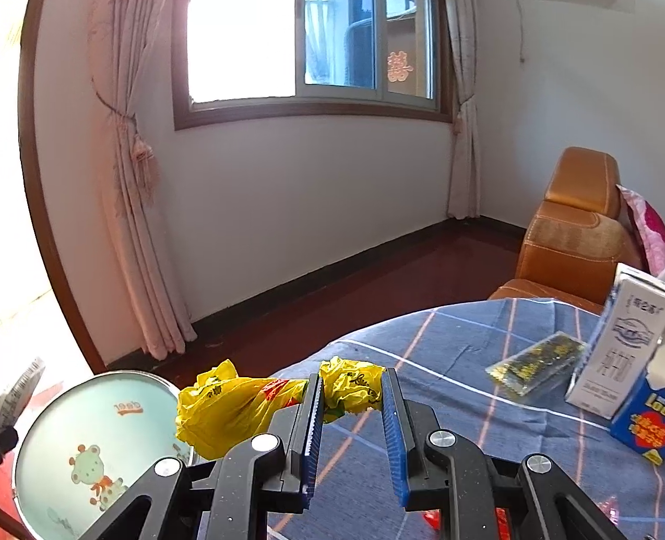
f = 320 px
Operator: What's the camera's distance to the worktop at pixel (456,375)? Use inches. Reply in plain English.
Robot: Seen from the camera, the worktop at pixel (456,375) lies at a depth of 10.4 in.
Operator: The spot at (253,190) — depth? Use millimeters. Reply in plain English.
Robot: From the viewpoint of this photo, the spot at (253,190) is 1261 mm away.
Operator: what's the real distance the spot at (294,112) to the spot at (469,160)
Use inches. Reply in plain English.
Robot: distance from the spot at (294,112) to the spot at (469,160) is roughly 57.4 in
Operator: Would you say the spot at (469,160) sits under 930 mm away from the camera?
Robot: no
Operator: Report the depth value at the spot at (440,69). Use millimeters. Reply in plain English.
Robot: The depth of the spot at (440,69) is 1891 mm.
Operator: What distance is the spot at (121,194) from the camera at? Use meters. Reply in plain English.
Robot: In this image, the depth of the spot at (121,194) is roughly 0.801 m.
